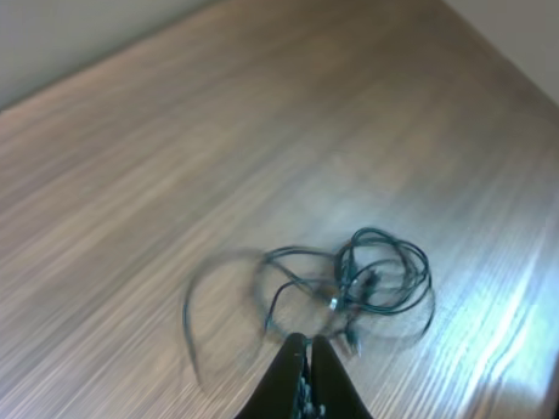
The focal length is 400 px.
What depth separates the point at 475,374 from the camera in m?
0.47

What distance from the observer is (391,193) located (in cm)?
54.5

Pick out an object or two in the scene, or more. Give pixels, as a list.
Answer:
- cables [351, 282]

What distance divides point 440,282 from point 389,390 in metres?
0.16

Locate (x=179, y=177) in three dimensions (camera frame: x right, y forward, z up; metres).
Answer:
(-0.116, 0.473, 0.037)

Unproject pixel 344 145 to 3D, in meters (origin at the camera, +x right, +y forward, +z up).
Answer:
(0.093, 0.556, 0.091)

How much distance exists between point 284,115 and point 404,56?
0.894ft

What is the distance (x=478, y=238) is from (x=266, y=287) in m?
0.33

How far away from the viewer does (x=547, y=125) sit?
701 millimetres

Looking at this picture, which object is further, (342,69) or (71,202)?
(342,69)

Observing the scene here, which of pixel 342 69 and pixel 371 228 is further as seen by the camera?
pixel 342 69

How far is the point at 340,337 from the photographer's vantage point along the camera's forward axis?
0.45 m

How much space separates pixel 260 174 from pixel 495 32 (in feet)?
1.93

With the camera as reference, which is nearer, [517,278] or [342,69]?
[517,278]

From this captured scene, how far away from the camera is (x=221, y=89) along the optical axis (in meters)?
0.54

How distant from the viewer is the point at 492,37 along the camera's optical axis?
746 millimetres

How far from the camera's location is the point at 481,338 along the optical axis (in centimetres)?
49.4

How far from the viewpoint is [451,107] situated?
64.7cm
